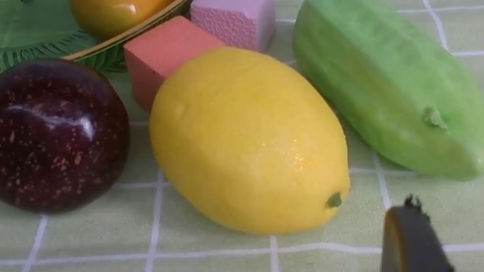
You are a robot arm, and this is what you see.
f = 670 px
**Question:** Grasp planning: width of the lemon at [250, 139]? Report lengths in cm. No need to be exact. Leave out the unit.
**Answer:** 9

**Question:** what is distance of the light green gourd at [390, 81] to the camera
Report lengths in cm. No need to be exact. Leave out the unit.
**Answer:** 29

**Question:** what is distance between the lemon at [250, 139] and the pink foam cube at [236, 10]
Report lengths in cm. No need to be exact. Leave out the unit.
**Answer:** 11

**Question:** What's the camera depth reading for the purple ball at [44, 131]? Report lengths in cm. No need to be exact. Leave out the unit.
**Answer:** 27

